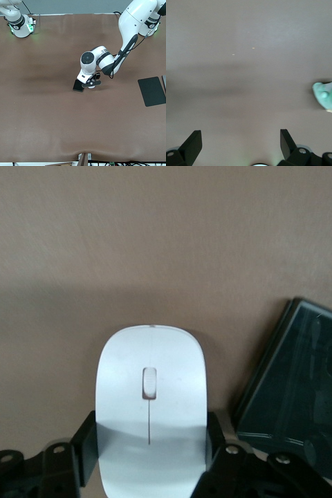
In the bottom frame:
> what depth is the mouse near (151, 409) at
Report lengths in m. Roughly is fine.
about 0.13 m
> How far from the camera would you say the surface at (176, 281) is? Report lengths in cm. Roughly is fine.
about 15 cm
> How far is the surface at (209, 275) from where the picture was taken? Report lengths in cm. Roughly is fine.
about 15 cm
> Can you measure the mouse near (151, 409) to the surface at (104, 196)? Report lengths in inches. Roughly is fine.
about 5 in
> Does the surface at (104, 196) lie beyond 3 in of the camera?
yes
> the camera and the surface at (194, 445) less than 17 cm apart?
yes
